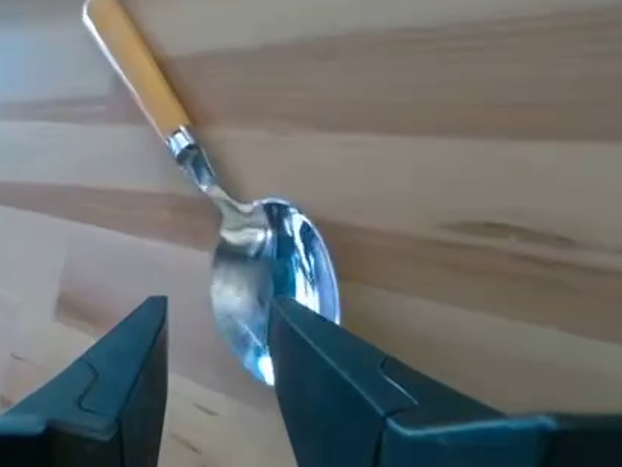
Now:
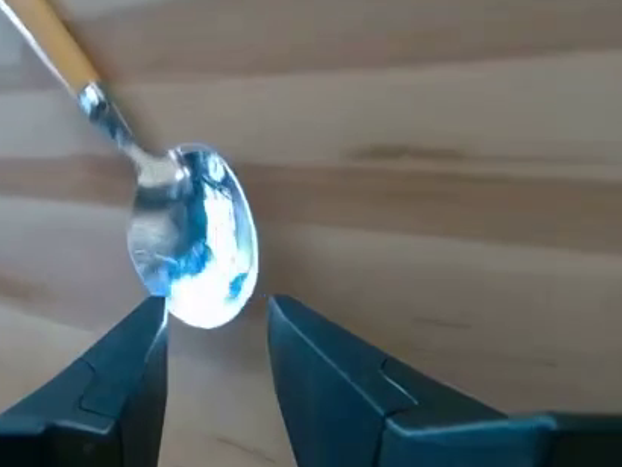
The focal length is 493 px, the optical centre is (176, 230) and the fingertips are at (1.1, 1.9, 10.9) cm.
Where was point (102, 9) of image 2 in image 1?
[195, 50]
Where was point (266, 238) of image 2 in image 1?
[348, 300]
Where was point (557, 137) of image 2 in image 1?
out of view
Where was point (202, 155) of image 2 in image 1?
[288, 211]
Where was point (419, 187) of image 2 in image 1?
[522, 270]
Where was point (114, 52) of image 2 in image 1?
[205, 93]
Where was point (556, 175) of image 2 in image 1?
out of view
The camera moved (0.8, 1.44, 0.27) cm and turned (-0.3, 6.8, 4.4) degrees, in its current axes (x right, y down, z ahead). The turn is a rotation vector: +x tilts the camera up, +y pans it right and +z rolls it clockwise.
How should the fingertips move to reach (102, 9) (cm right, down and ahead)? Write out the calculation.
Match in image 1: (195, 50)
Lens distortion: small
With the camera's turn undone = (195, 50) rotated by (0.3, -6.8, -4.4) degrees = (122, 48)
Disparity in y = 48 - 9 = 39 px
Pixels from centre = 48 - 230 = -182 px
Depth = (focal length * move down - pixels from centre * move ahead) / disparity = (493 * 1.44 - (-182) * 0.27) / 39 = (709.92 - (-49.14)) / 39 = 759.06 / 39 = 19.5 cm
Right of the camera = (x - centre x) * depth / focal length = (102 - 176) * 19.5 / 493 = -2.9 cm
Down from the camera = (y - centre y) * depth / focal length = (9 - 230) * 19.5 / 493 = -8.7 cm
Offset = (right, down, depth) - fingertips = (-2.9, -8.7, 19.5) - (1.1, 1.9, 10.9) = (-4.0, -10.6, 8.6) cm
Is that point where the fingertips would close? no
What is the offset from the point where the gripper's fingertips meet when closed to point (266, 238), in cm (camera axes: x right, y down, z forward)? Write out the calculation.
Match in image 1: (348, 300)
Lens distortion: small
With the camera's turn undone = (348, 300) rotated by (0.3, -6.8, -4.4) degrees = (289, 284)
Disparity in y = 284 - 238 = 46 px
Pixels from centre = 284 - 230 = 54 px
Depth = (focal length * move down - pixels from centre * move ahead) / disparity = (493 * 1.44 - 54 * 0.27) / 46 = (709.92 - 14.58) / 46 = 695.34 / 46 = 15.1 cm
Right of the camera = (x - centre x) * depth / focal length = (266 - 176) * 15.1 / 493 = 2.8 cm
Down from the camera = (y - centre y) * depth / focal length = (238 - 230) * 15.1 / 493 = 0.2 cm
Offset = (right, down, depth) - fingertips = (2.8, 0.2, 15.1) - (1.1, 1.9, 10.9) = (1.7, -1.7, 4.2) cm
Is that point where the fingertips would close? no
